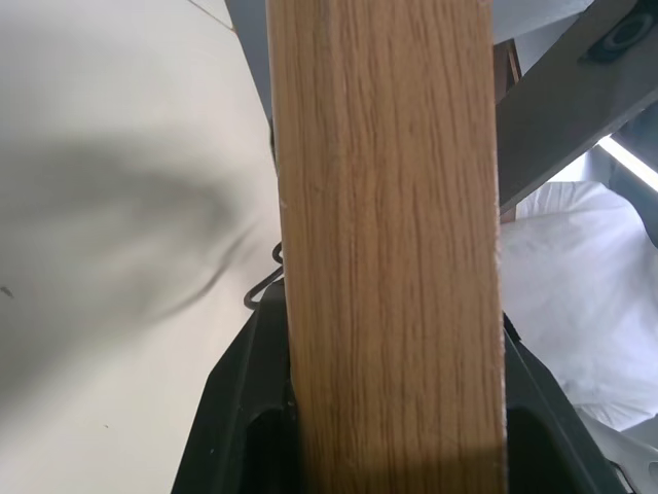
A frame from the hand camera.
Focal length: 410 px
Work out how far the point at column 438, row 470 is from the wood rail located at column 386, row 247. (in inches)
1.3 in

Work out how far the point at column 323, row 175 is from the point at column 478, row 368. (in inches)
1.4 in

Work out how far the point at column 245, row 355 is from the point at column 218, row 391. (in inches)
0.3 in

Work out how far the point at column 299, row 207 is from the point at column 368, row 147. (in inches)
0.5 in

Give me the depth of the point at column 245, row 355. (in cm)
7.1 cm

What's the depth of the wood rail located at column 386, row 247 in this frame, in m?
0.058 m

